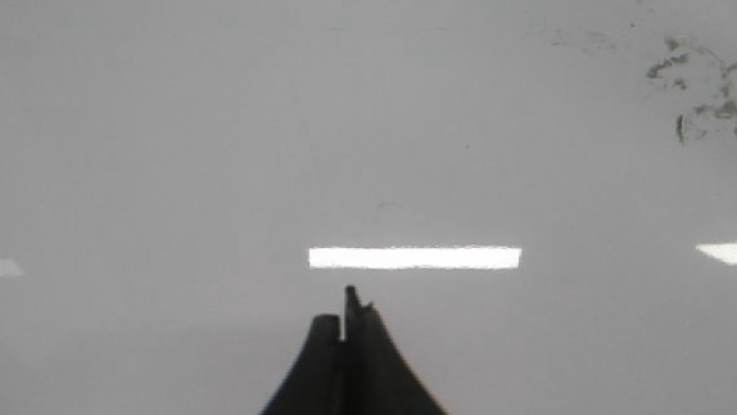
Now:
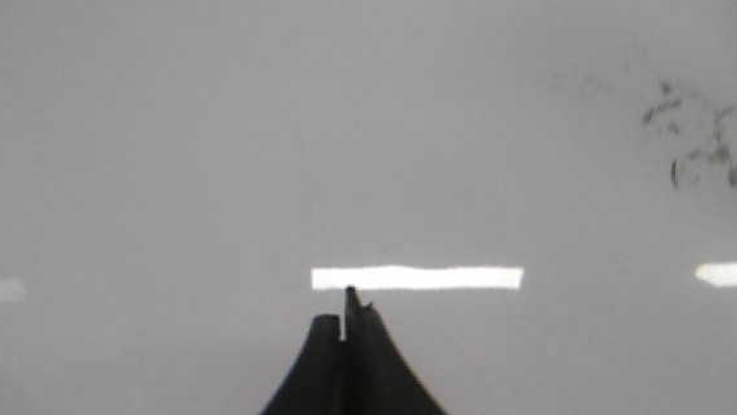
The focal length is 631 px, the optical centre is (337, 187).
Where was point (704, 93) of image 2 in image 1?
[710, 46]
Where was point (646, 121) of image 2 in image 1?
[652, 77]
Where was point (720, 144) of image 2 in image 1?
[728, 99]
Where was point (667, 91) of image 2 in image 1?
[672, 47]
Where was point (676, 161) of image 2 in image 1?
[682, 116]
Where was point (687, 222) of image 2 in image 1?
[697, 182]
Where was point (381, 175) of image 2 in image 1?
[378, 145]
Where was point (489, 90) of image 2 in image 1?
[487, 52]
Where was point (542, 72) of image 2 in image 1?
[541, 31]
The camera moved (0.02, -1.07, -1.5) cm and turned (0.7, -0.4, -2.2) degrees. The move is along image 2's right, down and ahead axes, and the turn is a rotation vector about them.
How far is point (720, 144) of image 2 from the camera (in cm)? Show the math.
In image 1: (728, 99)
Lens distortion: small
Corrected for the turn = (728, 99) rotated by (-0.7, 0.4, 2.2) degrees = (736, 122)
Parallax in y = 122 - 144 = -22 px
Pixels from centre = 122 - 187 = -65 px
Depth = (focal length * move down - pixels from centre * move ahead) / parallax = (631 * (-1.07) - (-65) * (-1.5)) / (-22) = (-675.17 - 97.5) / (-22) = -772.67 / (-22) = 35.1 cm
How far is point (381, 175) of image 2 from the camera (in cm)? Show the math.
In image 1: (378, 145)
Lens distortion: small
Corrected for the turn = (378, 145) rotated by (-0.7, 0.4, 2.2) degrees = (384, 154)
Parallax in y = 154 - 175 = -21 px
Pixels from centre = 154 - 187 = -33 px
Depth = (focal length * move down - pixels from centre * move ahead) / parallax = (631 * (-1.07) - (-33) * (-1.5)) / (-21) = (-675.17 - 49.5) / (-21) = -724.67 / (-21) = 34.5 cm
